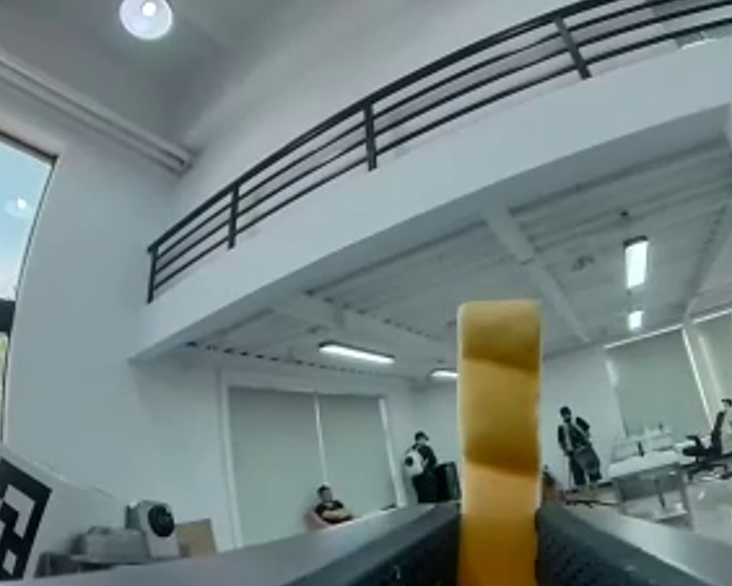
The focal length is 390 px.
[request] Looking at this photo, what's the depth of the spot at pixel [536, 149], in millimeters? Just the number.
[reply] 1847
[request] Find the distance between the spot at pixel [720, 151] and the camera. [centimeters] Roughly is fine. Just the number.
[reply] 189
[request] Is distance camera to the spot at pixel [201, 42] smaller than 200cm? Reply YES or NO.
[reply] NO
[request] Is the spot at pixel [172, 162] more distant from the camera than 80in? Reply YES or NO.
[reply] YES
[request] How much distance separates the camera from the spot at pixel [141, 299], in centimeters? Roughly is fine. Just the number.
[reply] 425
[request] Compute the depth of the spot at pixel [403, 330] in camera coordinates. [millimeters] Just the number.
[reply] 4685
